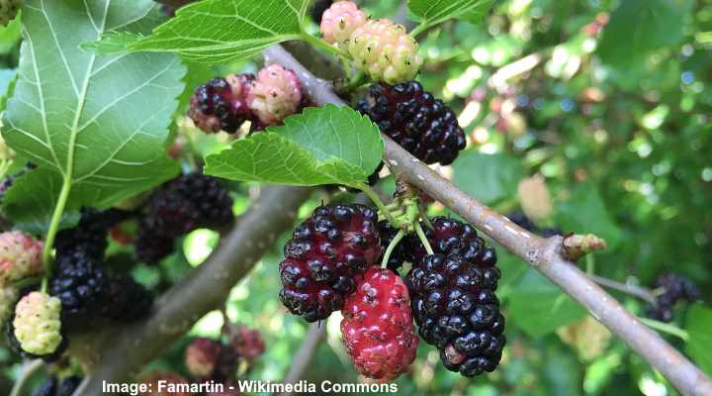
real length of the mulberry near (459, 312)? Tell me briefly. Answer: Probably 0.9 inches.
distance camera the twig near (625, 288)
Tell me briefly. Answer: Around 11.1 inches.
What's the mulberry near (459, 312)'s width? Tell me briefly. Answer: About 0.6 inches across.
